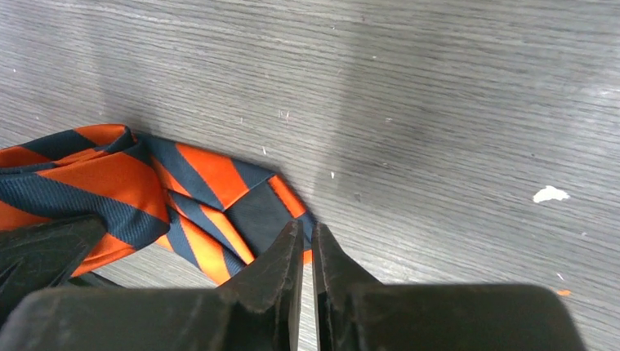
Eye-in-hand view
Query: From where this photo was taken, how far away is pixel column 218, row 191 (centimeters)? Round it.
Result: 18
Query: How far into the scene is pixel column 176, row 244, counting from the camera (centimeters)? Round it.
Result: 21
Query: Say whether pixel column 525, row 219 sits closer to the lens than pixel column 298, row 144 does. (yes/no)
Result: yes
